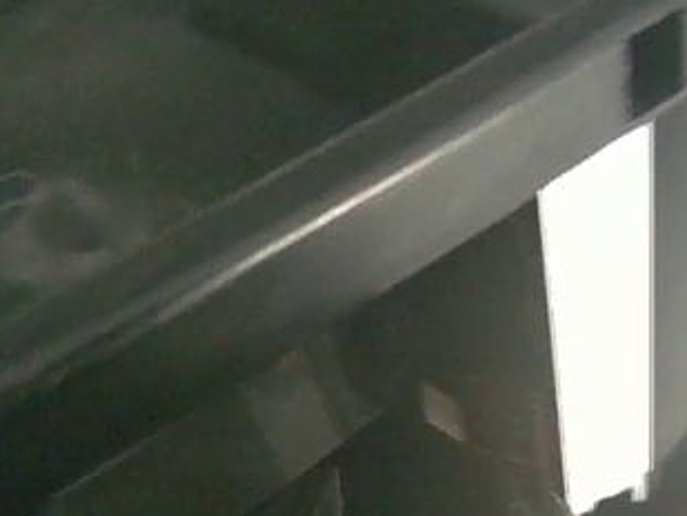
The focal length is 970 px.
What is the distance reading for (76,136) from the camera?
109 mm

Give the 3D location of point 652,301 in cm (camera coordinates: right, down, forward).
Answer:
(4.1, 0.6, 12.6)

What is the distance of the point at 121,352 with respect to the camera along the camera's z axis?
69mm

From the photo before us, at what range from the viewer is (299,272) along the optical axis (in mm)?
74

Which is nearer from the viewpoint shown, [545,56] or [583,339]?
[545,56]

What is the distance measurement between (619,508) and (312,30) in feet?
0.295

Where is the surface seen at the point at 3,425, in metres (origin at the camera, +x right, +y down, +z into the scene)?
(-0.023, 0.011, 0.066)

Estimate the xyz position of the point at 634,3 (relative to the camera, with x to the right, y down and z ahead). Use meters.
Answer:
(0.025, -0.021, 0.082)

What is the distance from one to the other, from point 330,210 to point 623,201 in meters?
0.049

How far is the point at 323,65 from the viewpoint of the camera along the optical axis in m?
0.112

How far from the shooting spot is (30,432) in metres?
0.068

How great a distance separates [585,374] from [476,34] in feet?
0.168

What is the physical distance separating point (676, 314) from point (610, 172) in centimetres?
3.2

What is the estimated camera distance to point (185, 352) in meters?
0.072

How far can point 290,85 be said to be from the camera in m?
0.110

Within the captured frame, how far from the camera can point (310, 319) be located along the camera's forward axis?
7.7cm

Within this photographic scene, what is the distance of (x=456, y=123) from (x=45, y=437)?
0.038 m

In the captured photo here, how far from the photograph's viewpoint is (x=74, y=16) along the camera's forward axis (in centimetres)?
12.1

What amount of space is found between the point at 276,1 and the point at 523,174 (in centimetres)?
4.9
